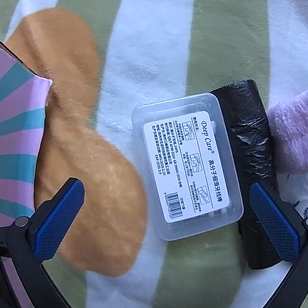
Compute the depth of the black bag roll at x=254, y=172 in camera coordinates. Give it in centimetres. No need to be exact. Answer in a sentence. The camera is separated from the black bag roll at x=254, y=172 by 13 cm.
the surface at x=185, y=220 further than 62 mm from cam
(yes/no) Yes.
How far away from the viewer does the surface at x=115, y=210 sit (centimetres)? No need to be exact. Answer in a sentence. From the viewpoint of this photo, the surface at x=115, y=210 is 14 cm away.
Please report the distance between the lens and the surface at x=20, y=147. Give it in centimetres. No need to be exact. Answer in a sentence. Along the camera's viewing axis, the surface at x=20, y=147 is 13 cm out.
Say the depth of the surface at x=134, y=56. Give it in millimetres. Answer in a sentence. The surface at x=134, y=56 has a depth from the camera of 141 mm.
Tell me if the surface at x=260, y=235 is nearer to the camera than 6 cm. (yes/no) No.
